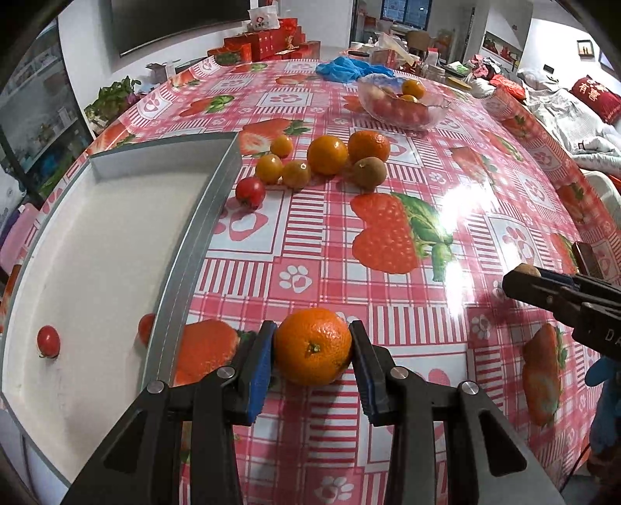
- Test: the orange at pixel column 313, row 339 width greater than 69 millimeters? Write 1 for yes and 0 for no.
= 0
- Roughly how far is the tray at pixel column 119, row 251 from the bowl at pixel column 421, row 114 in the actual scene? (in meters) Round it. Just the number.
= 0.33
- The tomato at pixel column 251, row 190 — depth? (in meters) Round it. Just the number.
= 0.16
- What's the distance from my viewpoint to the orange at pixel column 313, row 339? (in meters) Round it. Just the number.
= 0.10
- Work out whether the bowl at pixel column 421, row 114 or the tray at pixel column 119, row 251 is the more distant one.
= bowl
